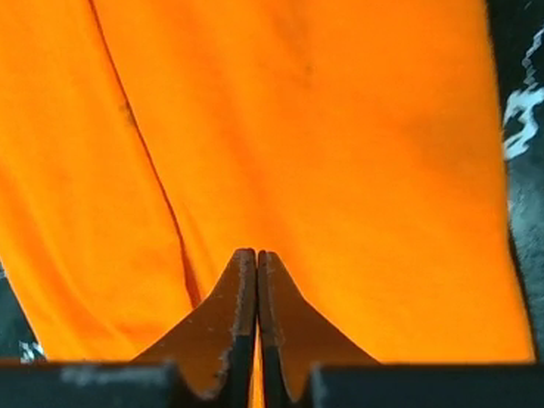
(1) Given 9.6 cm, is the spot at 173,122 nearer the camera than that? True or false?
Solution: False.
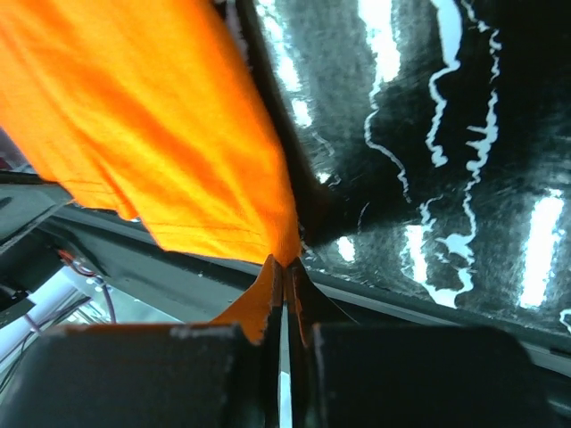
(2) Given 10 cm, is the spot at 463,82 nearer the camera than that? True or false?
Solution: True.
